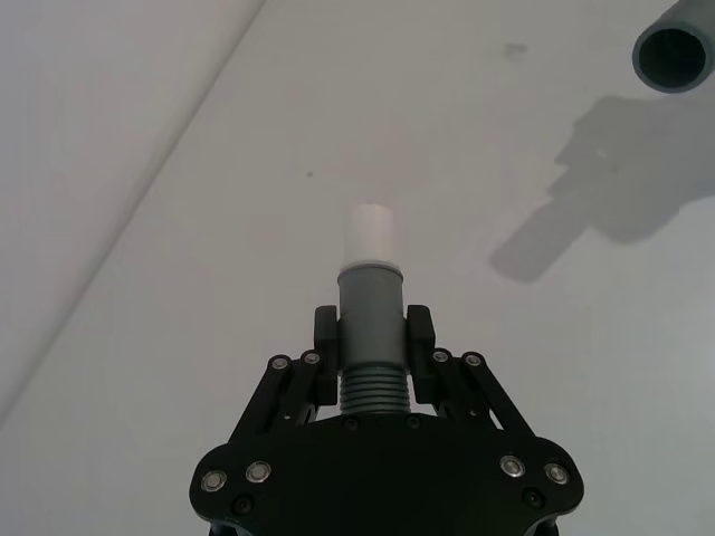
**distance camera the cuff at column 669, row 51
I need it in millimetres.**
231 millimetres

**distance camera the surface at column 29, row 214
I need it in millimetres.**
330 millimetres

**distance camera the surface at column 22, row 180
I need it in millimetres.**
321 millimetres

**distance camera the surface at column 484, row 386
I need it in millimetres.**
134 millimetres

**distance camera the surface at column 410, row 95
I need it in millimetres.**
342 millimetres

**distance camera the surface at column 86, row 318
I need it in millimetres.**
337 millimetres

